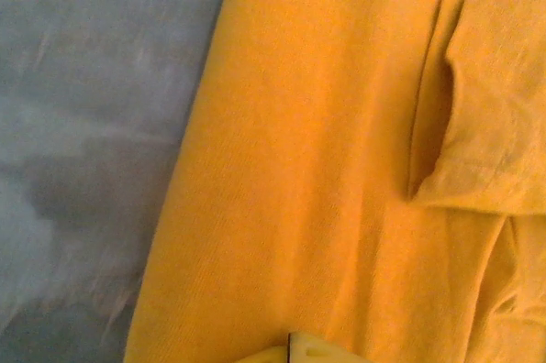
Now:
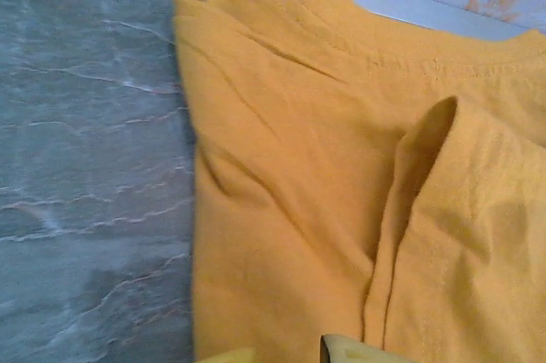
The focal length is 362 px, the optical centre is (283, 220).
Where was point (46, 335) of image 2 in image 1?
out of view
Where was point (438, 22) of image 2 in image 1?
out of view
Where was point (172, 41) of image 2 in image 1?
out of view
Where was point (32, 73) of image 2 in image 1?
out of view
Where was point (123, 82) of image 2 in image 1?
out of view
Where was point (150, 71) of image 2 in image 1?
out of view
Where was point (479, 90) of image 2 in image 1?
out of view
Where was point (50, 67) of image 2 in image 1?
out of view
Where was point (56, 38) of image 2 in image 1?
out of view
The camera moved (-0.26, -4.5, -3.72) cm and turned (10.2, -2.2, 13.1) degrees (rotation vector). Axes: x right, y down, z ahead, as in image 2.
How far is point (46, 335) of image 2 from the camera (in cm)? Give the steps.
In image 1: out of view, so can't triangulate
Depth by eye ≈ 10.3 cm
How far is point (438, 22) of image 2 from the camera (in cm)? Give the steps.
In image 1: out of view, so can't triangulate
Depth by eye ≈ 18.5 cm
